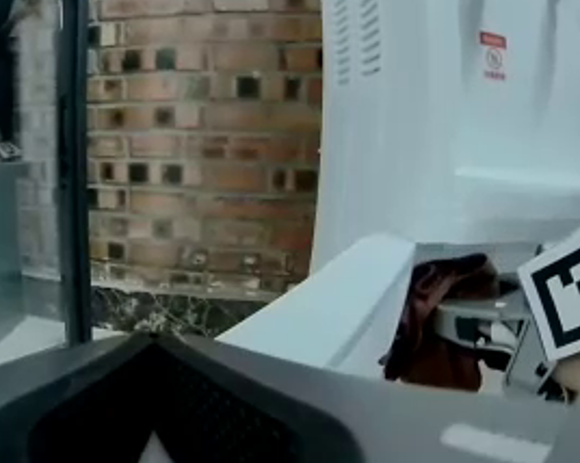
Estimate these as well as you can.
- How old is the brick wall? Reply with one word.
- Unknown
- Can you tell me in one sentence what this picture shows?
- A close view past a dark gripper shows a white molded structure with vents and a small label, a brick-patterned wall behind it, and a reddish-brown item beside a black-and-white marker at the right.
- The point at (345, 293) to the spot at pixel (154, 232), how far? Roughly is fine. Say it as you would aloud.
- Fifty-six centimetres.
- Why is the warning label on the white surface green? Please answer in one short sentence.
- The label isn't green; it's red and white.
